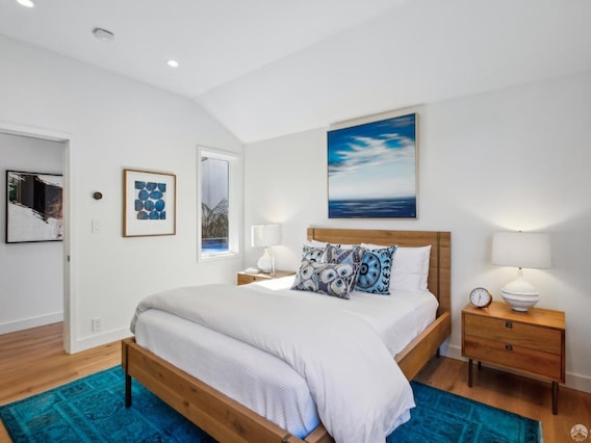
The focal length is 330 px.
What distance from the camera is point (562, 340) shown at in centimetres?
202

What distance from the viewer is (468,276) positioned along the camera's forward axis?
279 cm

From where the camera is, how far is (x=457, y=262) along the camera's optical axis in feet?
9.35

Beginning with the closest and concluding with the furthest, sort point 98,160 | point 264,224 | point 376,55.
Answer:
point 376,55, point 98,160, point 264,224

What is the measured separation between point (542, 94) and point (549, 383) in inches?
87.4

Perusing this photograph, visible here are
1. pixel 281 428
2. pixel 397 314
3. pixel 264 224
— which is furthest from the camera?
pixel 264 224

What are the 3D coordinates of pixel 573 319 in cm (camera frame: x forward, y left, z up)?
(233, -206, -73)

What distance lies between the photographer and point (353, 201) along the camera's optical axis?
3.51 metres

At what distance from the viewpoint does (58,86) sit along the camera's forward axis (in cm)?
305

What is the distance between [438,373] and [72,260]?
3412 millimetres

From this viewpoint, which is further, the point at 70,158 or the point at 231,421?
the point at 70,158

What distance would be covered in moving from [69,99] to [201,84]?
125 cm

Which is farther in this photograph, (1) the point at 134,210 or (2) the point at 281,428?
(1) the point at 134,210

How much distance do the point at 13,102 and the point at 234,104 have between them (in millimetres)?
1998

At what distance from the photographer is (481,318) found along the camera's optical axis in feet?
7.68

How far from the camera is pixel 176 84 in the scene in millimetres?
3670

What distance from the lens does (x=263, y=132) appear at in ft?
14.0

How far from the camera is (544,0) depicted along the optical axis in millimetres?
1934

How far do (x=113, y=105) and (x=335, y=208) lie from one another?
100 inches

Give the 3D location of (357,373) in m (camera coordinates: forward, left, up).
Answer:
(1.44, -0.28, -0.68)

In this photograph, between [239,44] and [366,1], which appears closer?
[366,1]

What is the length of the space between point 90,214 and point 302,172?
2.29m

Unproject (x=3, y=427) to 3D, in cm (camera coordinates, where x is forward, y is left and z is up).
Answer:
(207, 178, -126)
